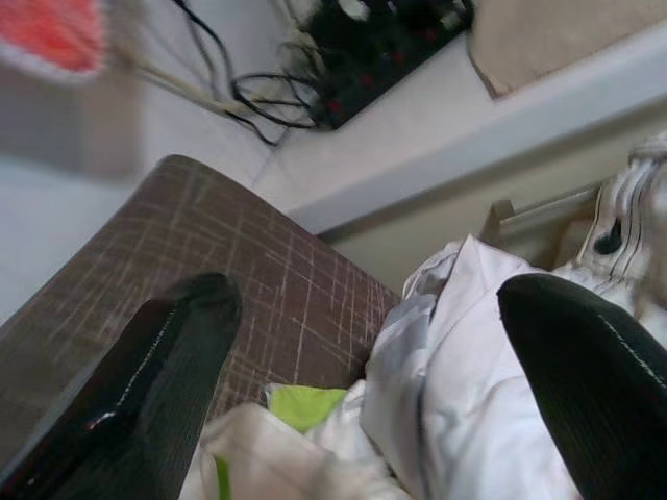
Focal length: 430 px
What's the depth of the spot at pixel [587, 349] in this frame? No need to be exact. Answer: Somewhere near 7 cm.
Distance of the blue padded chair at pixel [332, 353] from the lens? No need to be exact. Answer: I can't answer that: there isn't a blue padded chair in the photo.
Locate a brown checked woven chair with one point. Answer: [262, 281]
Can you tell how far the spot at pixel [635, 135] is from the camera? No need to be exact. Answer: Close to 30 cm.
